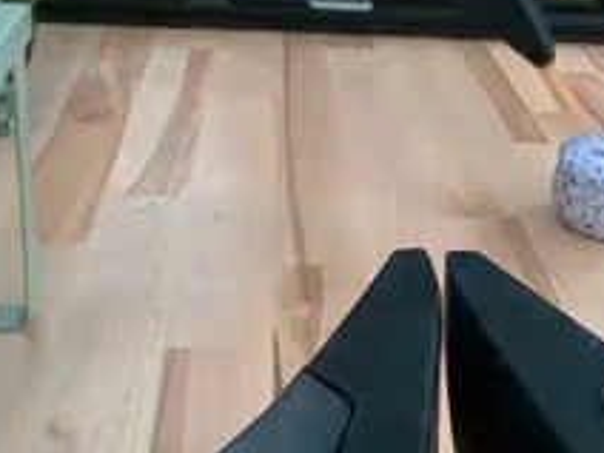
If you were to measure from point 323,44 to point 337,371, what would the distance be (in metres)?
0.668

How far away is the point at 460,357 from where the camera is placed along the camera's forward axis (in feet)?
0.299

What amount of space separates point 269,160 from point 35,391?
0.220 m

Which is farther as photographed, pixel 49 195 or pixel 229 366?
pixel 49 195

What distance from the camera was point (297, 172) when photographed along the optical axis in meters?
0.528

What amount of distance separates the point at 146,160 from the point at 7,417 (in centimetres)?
21.3

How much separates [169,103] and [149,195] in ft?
0.404

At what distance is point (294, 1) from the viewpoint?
29.42 inches

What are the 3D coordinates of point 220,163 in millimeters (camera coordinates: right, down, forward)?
(-45, -37, 534)

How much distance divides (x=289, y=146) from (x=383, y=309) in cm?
47.2

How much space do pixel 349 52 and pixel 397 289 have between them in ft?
2.090

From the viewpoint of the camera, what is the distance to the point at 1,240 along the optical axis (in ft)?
1.482

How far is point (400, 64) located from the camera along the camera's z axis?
2.277ft

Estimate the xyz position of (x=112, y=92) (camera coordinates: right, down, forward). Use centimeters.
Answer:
(-12.4, -9.0, 62.1)

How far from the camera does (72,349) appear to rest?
385 millimetres

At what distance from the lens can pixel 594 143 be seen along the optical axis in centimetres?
48.5

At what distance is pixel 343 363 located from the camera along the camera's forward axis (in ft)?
0.255

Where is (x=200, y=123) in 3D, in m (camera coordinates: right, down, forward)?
(-0.062, -0.065, 0.581)

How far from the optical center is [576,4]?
79.4 centimetres
